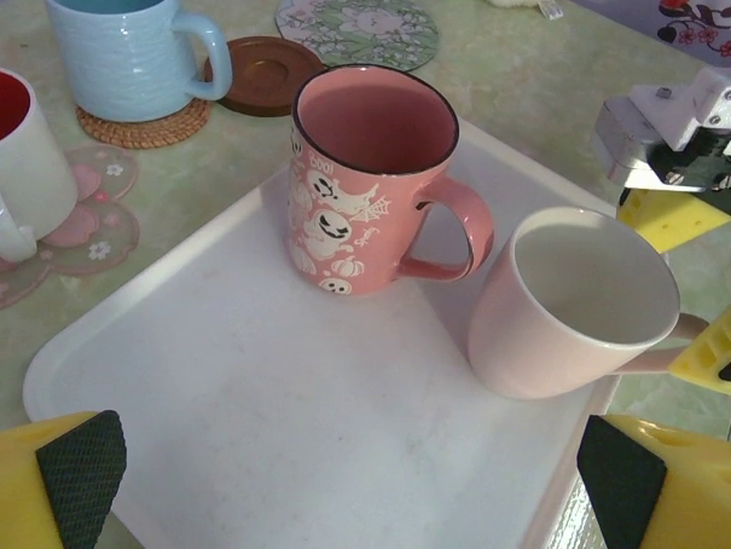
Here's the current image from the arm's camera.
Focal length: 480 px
1. What is the up/down distance the TCP must travel in the tool frame to align with the tray at (297, 416)? Round it. Reply in plain English.
Offset is 14 cm down.
2. What is the up/down distance the TCP must travel in the tool frame to align with the blue cup at (120, 22)? Round it. Reply in plain English.
Offset is 6 cm up.
3. Figure out the distance from the fingertips to the glossy pink ghost-printed mug at (375, 137). Round it. Reply in plain English.
23 cm from the fingertips.
4. Is the TCP nearer the pale pink cup at (579, 295) or the brown coaster at (168, 131)? Reply in plain English.
I'd say the pale pink cup.
5. How far is the blue cup at (120, 22) displaced sideways from the gripper fingers? Round it. Reply in plain English.
It comes to 16 cm to the left.
6. how much to nudge the hand left or right for the tray at (297, 416)
Round it. Reply in plain English.
For the tray at (297, 416): 3 cm to the left.
